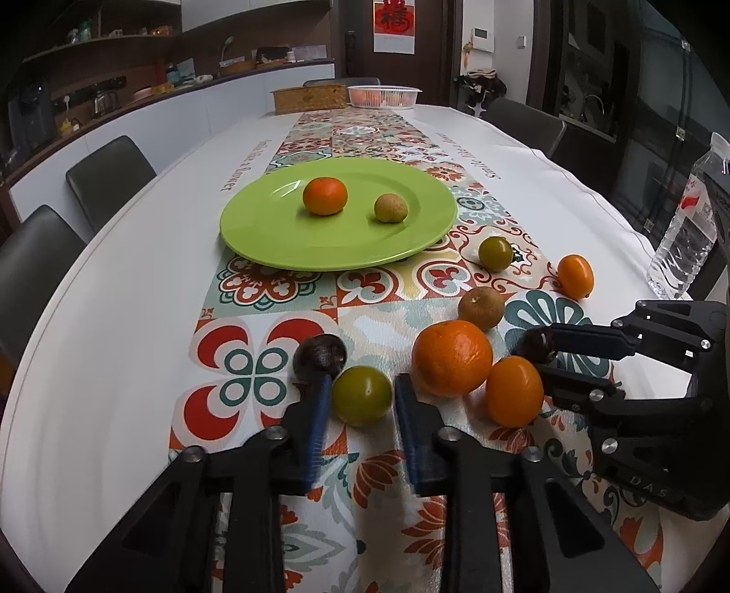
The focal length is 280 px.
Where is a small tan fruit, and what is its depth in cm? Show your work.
Position in the image: (390, 208)
Edge pixels: (373, 208), (408, 208)
Size in pixels = 408 − 373 = 35 px
Actual size ≈ 2.9 cm
Depth = focal length × actual size ÷ size in pixels = 280 × 2.9 ÷ 35 = 23.2 cm
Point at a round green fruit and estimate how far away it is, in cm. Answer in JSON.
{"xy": [362, 396], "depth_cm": 11.8}
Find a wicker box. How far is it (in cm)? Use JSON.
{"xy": [310, 98], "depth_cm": 75.5}
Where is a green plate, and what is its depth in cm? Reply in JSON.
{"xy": [274, 237], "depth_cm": 21.9}
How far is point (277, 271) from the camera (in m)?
0.203
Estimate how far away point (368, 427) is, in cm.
12.8
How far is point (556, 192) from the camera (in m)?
0.339
